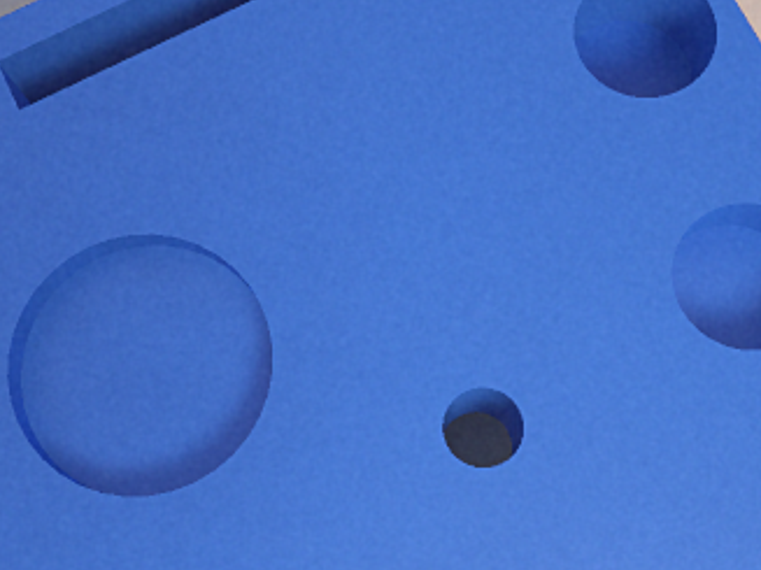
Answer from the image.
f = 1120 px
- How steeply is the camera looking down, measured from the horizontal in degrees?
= 74
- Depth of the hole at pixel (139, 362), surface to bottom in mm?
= 7
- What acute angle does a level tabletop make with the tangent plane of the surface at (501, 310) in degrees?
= 0
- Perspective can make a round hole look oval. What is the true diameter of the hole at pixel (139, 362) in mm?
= 53
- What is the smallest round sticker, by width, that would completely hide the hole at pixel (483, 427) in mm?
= 16
